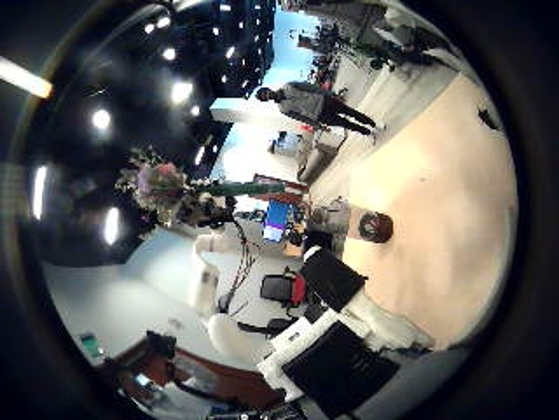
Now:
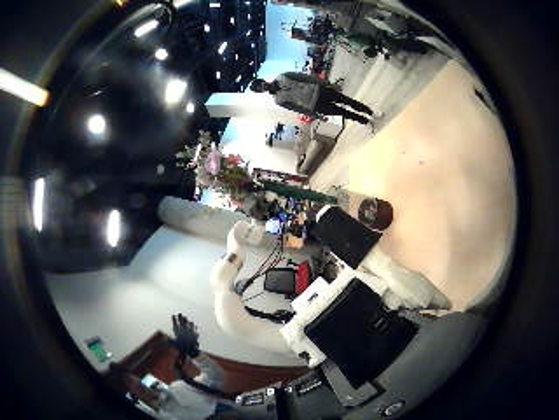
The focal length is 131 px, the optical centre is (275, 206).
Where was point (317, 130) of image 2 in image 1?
[318, 139]
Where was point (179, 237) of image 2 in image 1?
[177, 238]
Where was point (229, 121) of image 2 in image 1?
[233, 126]
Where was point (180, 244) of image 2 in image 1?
[179, 245]
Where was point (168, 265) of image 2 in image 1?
[164, 266]
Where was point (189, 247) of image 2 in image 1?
[186, 250]
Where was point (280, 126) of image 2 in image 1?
[283, 134]
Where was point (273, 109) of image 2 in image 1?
[277, 117]
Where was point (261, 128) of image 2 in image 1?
[263, 135]
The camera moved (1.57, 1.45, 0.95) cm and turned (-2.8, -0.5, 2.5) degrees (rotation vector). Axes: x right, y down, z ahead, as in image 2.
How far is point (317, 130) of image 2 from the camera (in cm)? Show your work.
In image 1: (318, 139)
Lens distortion: too large to triangulate
Depth ~ 250.8 cm
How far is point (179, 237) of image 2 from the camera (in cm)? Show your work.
In image 1: (177, 238)
Lens distortion: too large to triangulate
Depth ~ 219.7 cm
